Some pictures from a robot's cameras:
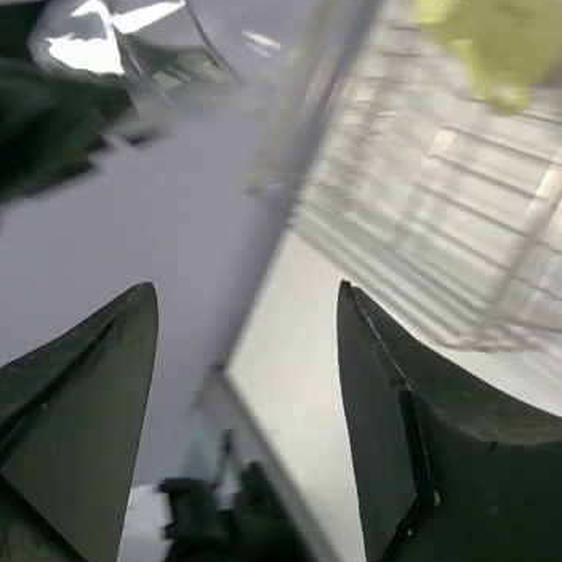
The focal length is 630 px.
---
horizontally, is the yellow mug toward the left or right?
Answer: right
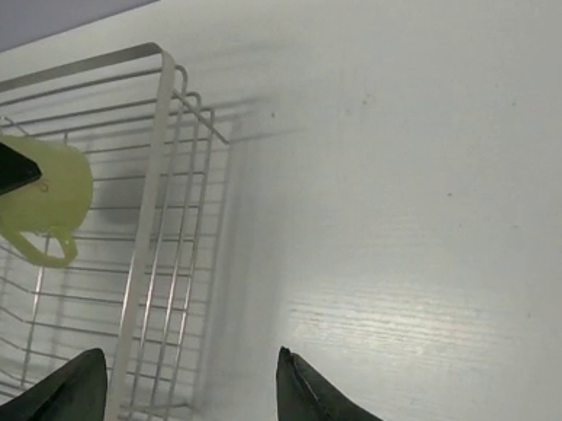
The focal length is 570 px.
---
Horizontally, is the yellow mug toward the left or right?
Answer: left
